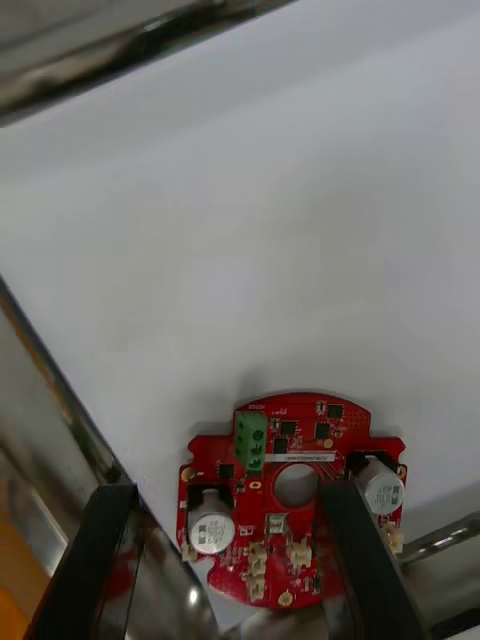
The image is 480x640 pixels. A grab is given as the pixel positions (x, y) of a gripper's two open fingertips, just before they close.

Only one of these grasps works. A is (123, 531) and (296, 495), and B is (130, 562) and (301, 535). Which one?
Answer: A

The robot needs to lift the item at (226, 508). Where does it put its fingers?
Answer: [[156, 519], [264, 500]]

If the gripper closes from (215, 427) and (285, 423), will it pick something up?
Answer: Yes

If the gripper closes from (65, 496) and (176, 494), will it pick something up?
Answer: No

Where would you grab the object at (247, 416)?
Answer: [[205, 434], [294, 434]]

